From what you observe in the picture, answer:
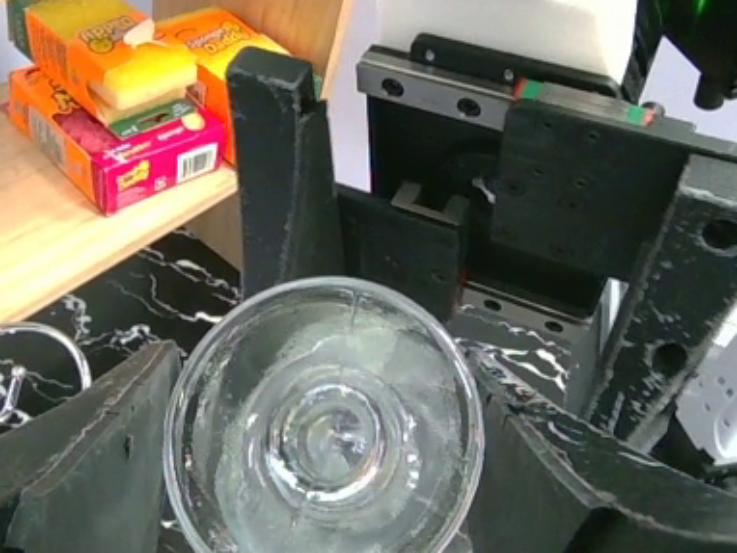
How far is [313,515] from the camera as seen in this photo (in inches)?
5.02

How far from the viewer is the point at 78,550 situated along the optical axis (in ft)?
0.271

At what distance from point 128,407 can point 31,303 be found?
0.402m

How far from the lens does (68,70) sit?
51.6 cm

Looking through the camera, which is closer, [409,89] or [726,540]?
[726,540]

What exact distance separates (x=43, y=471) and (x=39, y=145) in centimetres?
52.7

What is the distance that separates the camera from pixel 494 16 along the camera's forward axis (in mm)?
171

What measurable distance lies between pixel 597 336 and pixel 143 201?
0.387 meters

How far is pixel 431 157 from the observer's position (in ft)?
0.693

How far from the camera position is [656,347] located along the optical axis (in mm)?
173

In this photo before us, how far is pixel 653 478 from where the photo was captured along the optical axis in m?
0.085

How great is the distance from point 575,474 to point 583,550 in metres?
0.010

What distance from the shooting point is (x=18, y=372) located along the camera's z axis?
0.661m

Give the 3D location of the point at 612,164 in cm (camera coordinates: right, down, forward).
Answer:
(5.4, -2.5, 17.1)

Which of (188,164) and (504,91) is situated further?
(188,164)

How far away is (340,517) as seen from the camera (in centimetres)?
12.7

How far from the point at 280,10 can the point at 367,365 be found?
0.520 m

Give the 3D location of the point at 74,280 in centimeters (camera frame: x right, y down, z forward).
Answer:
(-19.5, 0.3, 48.7)

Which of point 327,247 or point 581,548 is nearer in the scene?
point 581,548

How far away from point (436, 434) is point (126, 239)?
43.2 centimetres

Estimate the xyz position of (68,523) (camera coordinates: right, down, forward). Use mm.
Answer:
(-32, 27, 79)

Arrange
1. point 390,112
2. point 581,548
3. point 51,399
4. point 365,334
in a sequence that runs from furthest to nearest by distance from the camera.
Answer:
point 51,399 > point 390,112 > point 365,334 > point 581,548

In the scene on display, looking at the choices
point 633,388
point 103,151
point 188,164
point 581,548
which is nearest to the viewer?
point 581,548
